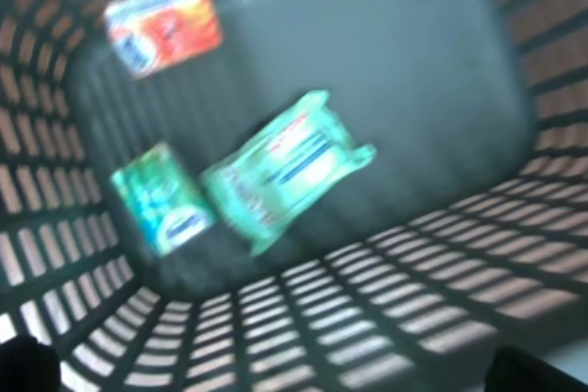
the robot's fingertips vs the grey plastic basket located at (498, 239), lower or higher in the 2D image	lower
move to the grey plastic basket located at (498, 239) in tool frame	right 0.136 metres, down 0.073 metres, forward 0.171 metres
